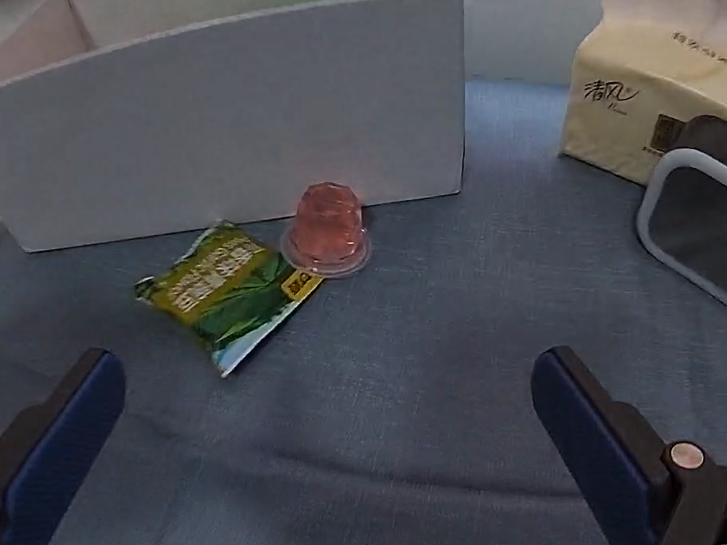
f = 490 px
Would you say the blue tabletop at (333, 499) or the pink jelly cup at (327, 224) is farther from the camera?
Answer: The pink jelly cup.
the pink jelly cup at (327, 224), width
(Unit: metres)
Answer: Approximately 0.042 metres.
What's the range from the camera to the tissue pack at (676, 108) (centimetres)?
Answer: Approximately 20.7 centimetres.
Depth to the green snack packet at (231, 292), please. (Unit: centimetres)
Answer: Approximately 22.9 centimetres.
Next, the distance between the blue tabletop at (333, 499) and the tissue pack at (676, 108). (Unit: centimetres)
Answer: Approximately 25.0 centimetres.
